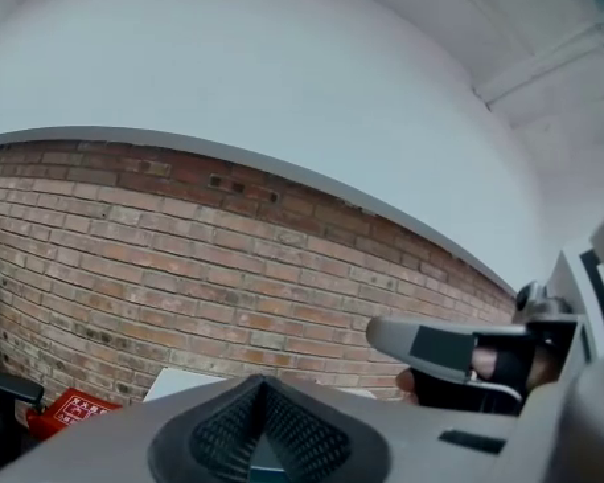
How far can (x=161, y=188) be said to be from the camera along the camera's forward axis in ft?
1.774

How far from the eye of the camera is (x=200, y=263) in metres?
0.553

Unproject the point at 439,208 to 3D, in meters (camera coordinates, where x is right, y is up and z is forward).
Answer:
(0.539, 0.142, 0.747)

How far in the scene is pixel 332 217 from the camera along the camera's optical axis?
73.1 cm

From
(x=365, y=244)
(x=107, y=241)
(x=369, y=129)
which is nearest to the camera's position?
(x=107, y=241)

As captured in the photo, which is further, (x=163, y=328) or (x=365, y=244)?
(x=365, y=244)

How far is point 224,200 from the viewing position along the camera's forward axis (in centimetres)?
60.5

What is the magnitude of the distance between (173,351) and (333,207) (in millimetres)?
738

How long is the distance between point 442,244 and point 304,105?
0.775 meters

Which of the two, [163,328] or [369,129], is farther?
[369,129]

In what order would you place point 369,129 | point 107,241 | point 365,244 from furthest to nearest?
point 365,244
point 369,129
point 107,241

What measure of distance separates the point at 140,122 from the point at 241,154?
30.2cm

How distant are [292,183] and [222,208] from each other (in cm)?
25.3

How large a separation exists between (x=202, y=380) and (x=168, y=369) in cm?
11.9

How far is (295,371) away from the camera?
613mm

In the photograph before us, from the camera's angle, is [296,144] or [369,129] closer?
[296,144]

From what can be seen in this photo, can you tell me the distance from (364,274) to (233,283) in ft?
1.576

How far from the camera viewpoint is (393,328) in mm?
117

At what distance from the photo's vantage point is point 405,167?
0.699m

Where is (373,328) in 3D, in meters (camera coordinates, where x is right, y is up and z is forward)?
(0.052, -0.059, 0.131)

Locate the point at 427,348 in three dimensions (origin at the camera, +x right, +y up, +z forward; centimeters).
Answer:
(7.4, -5.7, 9.8)

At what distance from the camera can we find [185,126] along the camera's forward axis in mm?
457

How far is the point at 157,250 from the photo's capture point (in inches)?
20.17
